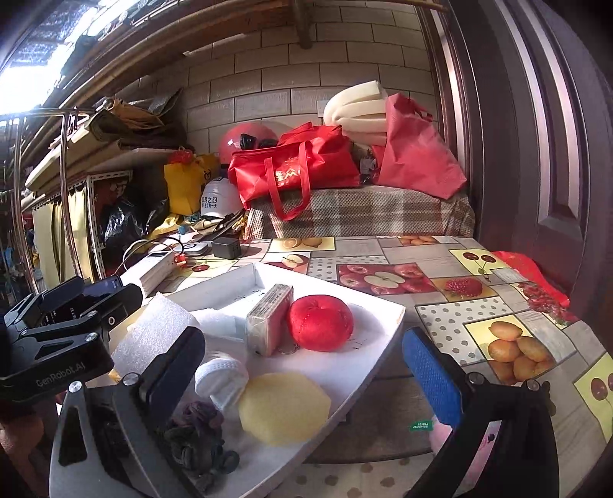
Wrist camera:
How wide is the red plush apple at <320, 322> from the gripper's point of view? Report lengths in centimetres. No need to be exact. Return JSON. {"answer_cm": 6}
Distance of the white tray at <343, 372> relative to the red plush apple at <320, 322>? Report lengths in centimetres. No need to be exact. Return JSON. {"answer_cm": 5}
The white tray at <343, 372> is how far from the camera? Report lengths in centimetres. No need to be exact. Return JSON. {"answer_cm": 20}
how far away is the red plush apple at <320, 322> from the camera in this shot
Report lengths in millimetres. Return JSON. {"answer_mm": 215}
